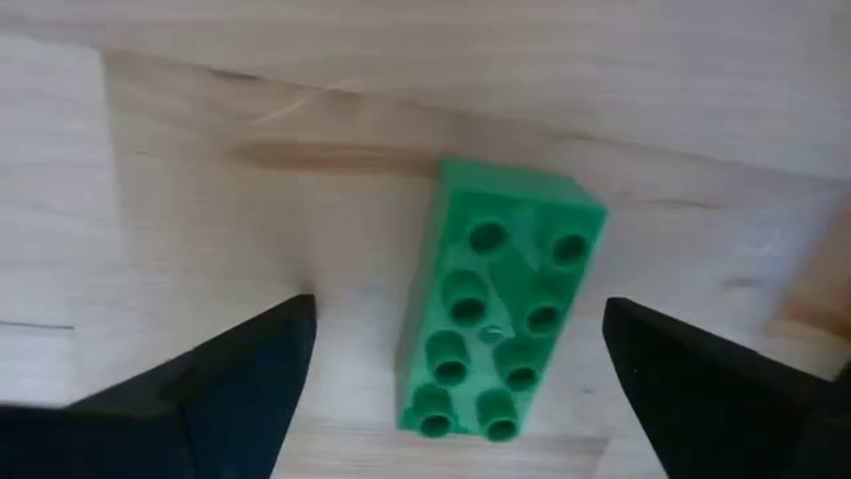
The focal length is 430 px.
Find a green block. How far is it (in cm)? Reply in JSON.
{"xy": [503, 317], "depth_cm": 8.9}
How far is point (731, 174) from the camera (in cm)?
9.6
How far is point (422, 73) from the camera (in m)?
0.084
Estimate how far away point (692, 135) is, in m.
0.091
